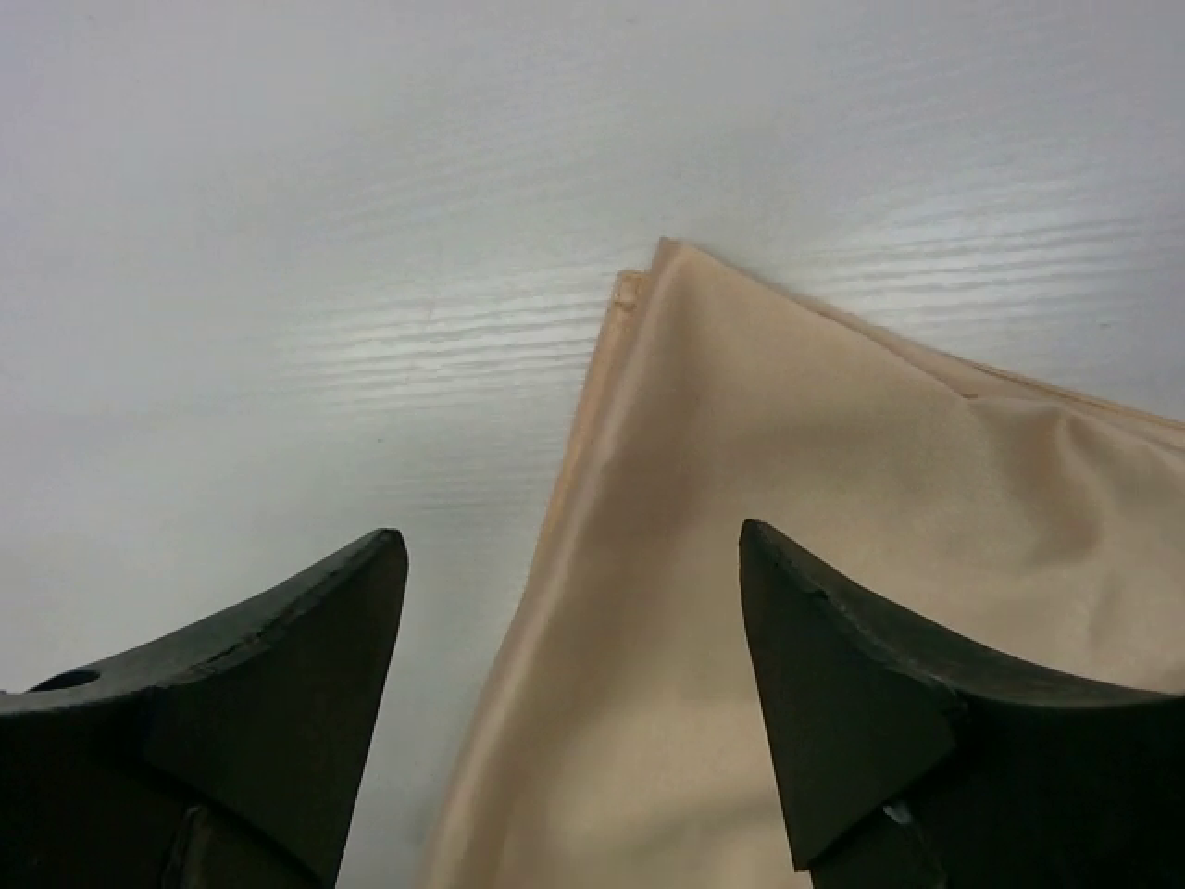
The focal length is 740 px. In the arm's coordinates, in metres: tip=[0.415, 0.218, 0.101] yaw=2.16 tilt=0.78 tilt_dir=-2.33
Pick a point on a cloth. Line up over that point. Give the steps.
Cloth: at (997, 500)
Going straight down, the gripper lands at: (631, 487)
Gap right in the image: about 0.100 m
Gap up in the image: about -0.002 m
Image right, in the arm's axes = (cos(yaw), sin(yaw)) = (cos(2.16), sin(2.16)) = (-0.556, 0.831)
Image up, in the arm's axes = (-sin(yaw), cos(yaw)) = (-0.831, -0.556)
Move = gap right * image right + gap up * image up = 0.100 * (-0.556, 0.831) + (-0.002) * (-0.831, -0.556) = (-0.054, 0.084) m
Target = tip + move = (0.415, 0.218) + (-0.054, 0.084) = (0.361, 0.302) m
Distance to move = sqrt((-0.054)^2 + 0.084^2) = 0.100 m
Lined up already (within 0.02 m)? 0.100 >= 0.02, so no
